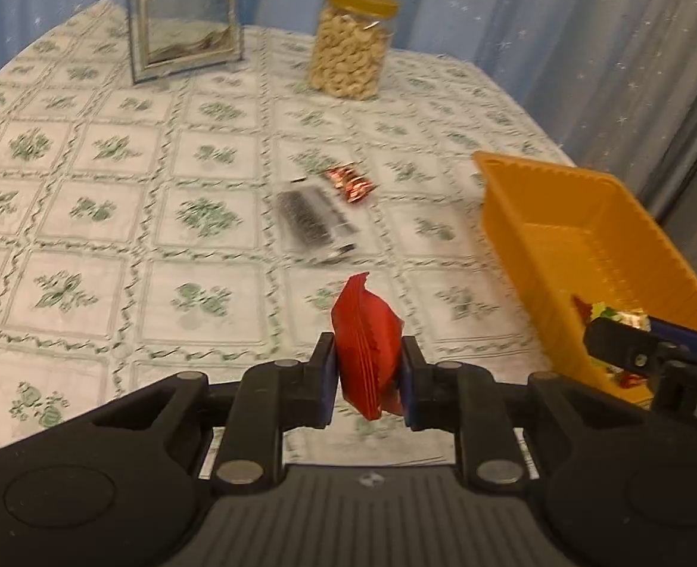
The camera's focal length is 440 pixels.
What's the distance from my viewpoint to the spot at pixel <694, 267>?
108 cm.
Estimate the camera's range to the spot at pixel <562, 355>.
30 cm.
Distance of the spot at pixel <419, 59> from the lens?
74 cm.
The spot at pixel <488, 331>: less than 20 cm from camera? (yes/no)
No.
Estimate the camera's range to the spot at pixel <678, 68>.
92 cm.
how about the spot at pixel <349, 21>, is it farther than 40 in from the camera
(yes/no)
No.
